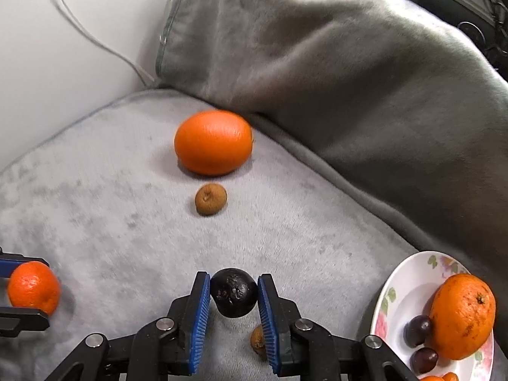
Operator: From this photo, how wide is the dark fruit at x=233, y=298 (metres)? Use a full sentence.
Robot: The width across the dark fruit at x=233, y=298 works out to 0.023 m.
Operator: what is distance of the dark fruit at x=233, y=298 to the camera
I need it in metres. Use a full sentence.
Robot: The dark fruit at x=233, y=298 appears at a camera distance of 0.114 m.
